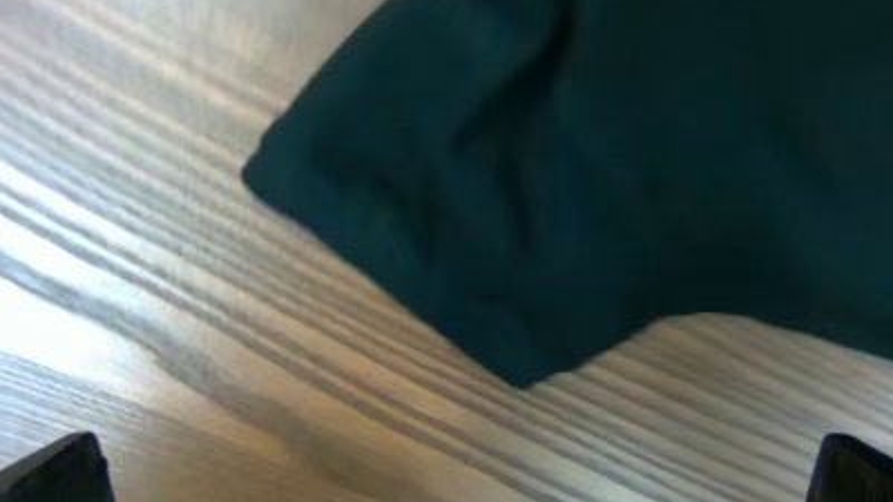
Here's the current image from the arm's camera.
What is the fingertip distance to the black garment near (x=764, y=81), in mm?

around 220 mm

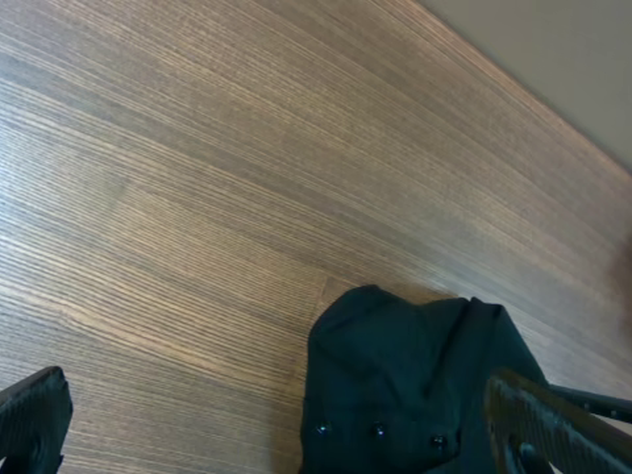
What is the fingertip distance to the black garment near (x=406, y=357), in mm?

around 221 mm

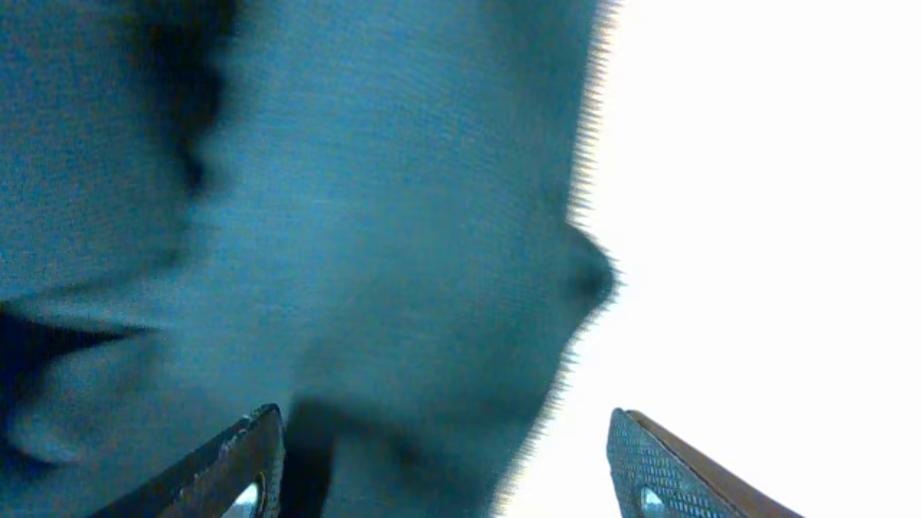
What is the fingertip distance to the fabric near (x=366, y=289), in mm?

around 56 mm

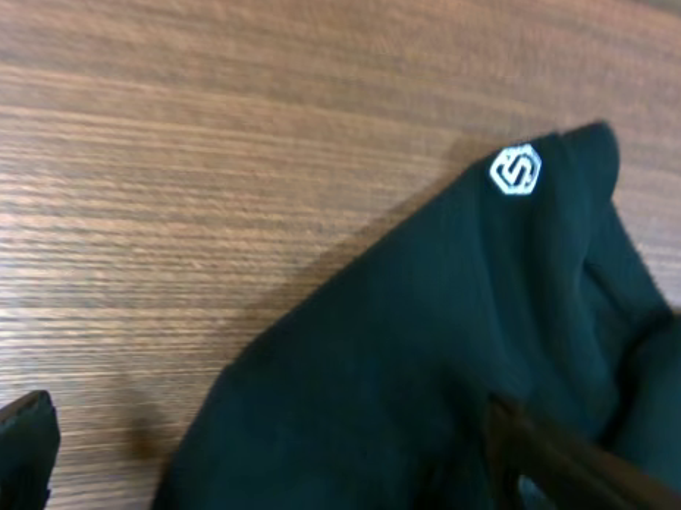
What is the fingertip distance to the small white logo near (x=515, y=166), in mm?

around 147 mm

